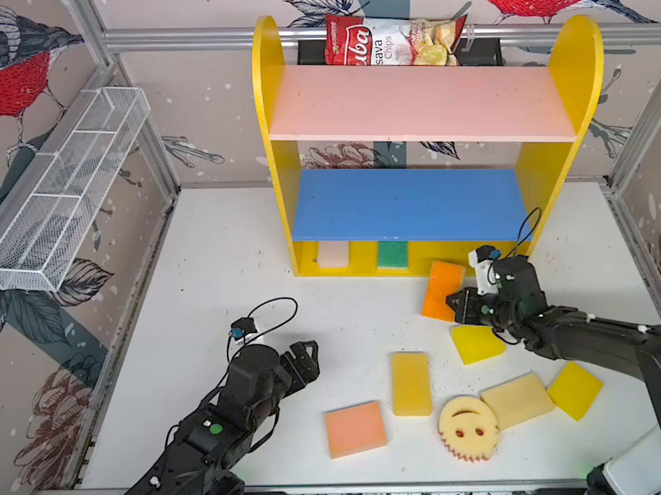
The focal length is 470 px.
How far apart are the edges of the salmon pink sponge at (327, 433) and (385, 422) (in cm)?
10.4
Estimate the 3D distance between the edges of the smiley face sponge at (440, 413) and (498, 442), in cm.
10.7
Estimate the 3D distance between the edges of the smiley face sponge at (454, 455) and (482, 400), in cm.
10.5
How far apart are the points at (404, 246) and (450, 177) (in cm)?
18.6
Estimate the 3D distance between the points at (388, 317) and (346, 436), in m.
0.252
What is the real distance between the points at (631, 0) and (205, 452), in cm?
106.9
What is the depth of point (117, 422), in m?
0.861
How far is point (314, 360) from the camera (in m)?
0.792
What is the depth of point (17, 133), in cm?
76.4
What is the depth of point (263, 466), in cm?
80.7
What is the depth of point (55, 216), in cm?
75.6
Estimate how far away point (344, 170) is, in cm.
125.3
